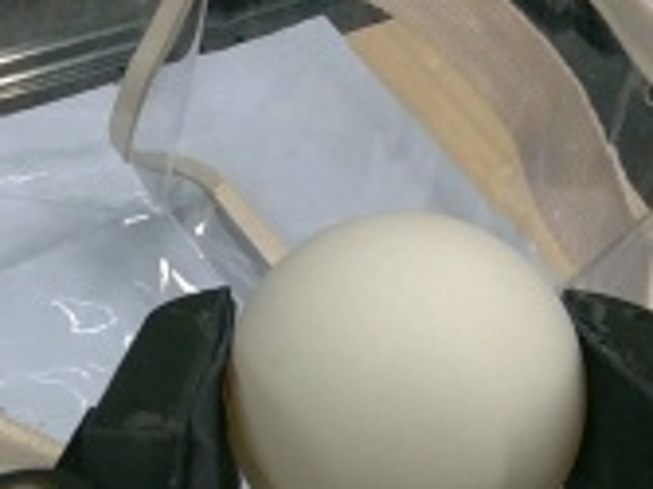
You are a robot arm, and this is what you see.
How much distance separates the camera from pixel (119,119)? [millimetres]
309
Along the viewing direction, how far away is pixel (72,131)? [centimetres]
36.9
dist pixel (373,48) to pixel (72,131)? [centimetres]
16.6
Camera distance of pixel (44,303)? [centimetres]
32.9
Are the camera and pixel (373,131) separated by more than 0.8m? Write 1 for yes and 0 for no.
0
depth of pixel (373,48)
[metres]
0.452
